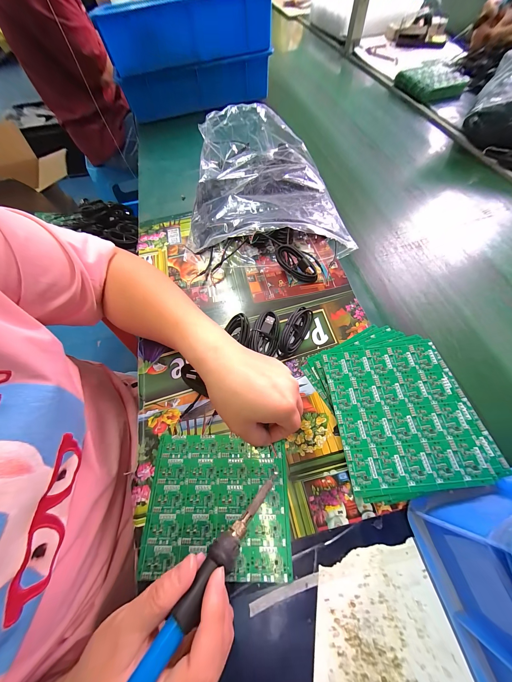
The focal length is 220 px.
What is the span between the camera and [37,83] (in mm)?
865

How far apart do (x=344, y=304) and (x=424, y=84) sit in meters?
0.71

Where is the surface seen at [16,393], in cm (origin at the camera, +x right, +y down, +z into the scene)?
(-17.2, 3.8, 16.1)

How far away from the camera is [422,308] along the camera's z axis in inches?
12.90

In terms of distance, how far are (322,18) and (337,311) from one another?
55.93 inches

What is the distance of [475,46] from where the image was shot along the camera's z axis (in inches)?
26.62

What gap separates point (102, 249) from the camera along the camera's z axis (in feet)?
0.87

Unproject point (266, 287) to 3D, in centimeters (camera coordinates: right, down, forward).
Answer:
(1.6, -8.5, 35.3)

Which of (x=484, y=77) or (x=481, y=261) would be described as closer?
(x=481, y=261)

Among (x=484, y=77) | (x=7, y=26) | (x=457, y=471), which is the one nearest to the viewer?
(x=457, y=471)

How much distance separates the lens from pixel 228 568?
16.8cm

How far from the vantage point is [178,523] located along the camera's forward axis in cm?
22.6

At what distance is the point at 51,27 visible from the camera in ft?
2.37

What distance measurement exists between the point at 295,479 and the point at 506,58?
1014 mm

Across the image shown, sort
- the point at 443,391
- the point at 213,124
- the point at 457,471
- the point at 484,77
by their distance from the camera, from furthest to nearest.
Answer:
the point at 484,77 → the point at 213,124 → the point at 443,391 → the point at 457,471

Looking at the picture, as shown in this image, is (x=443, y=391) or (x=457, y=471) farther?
(x=443, y=391)

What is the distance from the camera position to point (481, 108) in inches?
16.84

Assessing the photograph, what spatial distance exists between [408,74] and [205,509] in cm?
106.2

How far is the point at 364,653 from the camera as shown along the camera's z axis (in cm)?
18.3

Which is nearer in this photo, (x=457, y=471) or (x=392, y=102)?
(x=457, y=471)

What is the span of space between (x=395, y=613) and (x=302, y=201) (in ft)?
1.62

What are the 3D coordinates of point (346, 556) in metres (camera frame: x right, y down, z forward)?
(0.085, 0.202, 0.210)

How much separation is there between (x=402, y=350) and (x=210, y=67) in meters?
0.79
